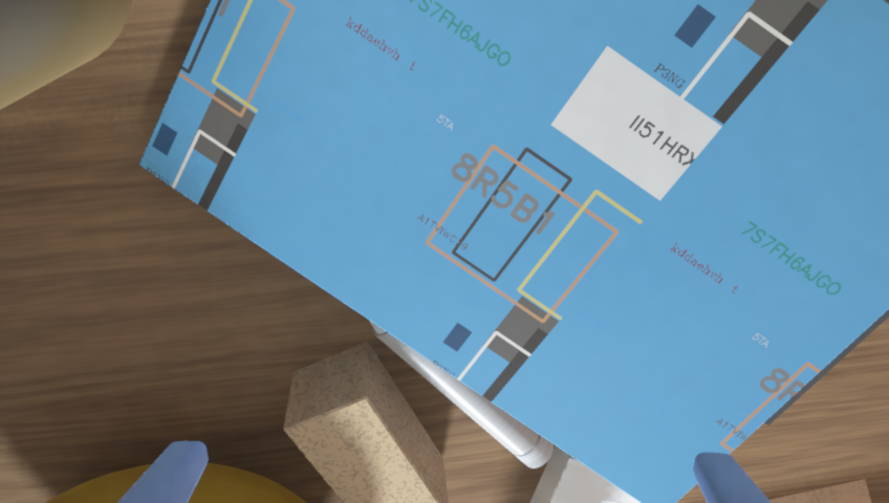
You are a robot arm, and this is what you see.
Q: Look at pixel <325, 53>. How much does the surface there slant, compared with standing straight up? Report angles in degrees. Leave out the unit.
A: 71
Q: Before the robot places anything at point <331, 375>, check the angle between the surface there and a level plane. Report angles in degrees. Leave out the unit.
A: 90
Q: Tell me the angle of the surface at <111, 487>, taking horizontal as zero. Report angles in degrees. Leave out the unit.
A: 71
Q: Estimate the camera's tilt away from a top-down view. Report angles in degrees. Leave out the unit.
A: 30
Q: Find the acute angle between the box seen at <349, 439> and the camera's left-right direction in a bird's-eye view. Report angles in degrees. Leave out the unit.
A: 66
